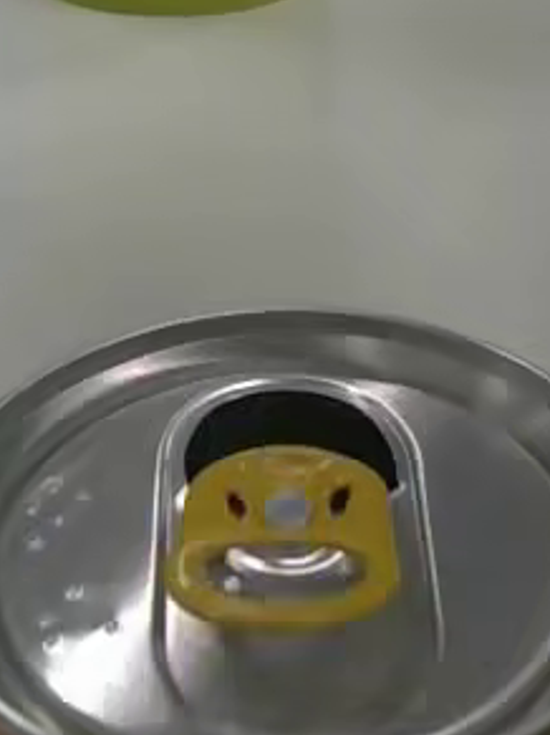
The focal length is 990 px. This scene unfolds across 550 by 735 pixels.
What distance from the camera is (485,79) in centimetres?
46.7

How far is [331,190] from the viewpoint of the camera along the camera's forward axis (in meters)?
0.382

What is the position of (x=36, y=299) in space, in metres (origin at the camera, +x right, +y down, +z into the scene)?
(-0.077, -0.022, 0.324)

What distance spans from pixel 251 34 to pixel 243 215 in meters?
0.180

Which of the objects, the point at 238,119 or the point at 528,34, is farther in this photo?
the point at 528,34

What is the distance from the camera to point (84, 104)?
442 mm

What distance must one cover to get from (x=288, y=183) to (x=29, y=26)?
209 millimetres

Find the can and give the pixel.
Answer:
[296, 726]

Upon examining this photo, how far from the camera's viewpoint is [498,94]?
452 millimetres

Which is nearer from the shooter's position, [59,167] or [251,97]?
[59,167]

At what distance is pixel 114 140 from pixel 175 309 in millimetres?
125

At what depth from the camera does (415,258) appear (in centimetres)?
34.5

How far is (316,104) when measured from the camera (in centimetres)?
44.4

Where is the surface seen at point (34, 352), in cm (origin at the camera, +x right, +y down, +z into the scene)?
(-7.3, -0.4, 30.3)

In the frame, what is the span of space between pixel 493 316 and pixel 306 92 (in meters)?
0.182

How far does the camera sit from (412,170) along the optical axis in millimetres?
395

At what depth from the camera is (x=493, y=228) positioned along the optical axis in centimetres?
36.2
